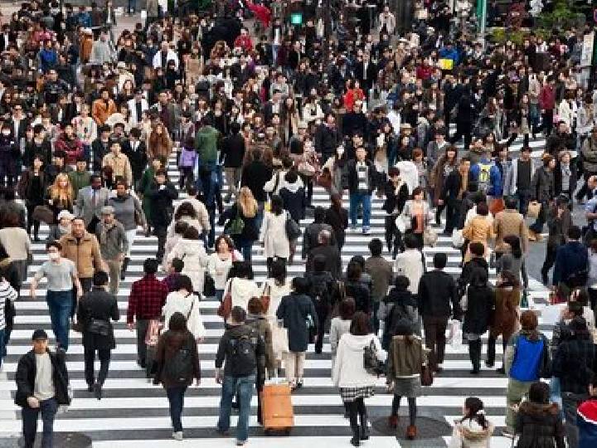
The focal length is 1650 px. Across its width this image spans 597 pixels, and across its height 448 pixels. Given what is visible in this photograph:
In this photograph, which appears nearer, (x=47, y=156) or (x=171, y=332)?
(x=171, y=332)

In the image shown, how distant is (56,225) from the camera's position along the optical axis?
23.6 metres

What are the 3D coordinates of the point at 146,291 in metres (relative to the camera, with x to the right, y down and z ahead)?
(-1.66, 0.74, 18.04)

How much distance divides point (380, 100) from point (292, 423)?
64.2 feet

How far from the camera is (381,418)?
17842 millimetres

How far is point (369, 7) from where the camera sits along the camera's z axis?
49.3 meters

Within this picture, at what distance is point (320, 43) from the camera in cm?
4237

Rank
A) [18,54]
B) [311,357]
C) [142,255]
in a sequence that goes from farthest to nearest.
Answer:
[18,54], [142,255], [311,357]

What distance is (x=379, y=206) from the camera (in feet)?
94.0

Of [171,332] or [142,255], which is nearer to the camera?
[171,332]

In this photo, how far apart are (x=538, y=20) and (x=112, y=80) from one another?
71.4 ft

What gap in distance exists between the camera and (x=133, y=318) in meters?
18.1

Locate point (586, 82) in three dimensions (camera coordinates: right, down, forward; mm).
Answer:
(6930, -3400, 39701)

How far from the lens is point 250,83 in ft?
105

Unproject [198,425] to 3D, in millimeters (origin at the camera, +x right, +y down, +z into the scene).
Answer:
(-1062, 2136, 17550)

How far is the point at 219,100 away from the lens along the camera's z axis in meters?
29.2

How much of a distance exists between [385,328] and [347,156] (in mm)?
7896

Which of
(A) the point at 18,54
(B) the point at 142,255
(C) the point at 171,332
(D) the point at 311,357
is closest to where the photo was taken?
(C) the point at 171,332

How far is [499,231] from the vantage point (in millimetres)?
21493

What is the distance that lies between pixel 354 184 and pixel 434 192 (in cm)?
157

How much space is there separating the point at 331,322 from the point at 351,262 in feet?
2.58

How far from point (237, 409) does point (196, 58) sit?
19356 mm

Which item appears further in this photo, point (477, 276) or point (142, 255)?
point (142, 255)
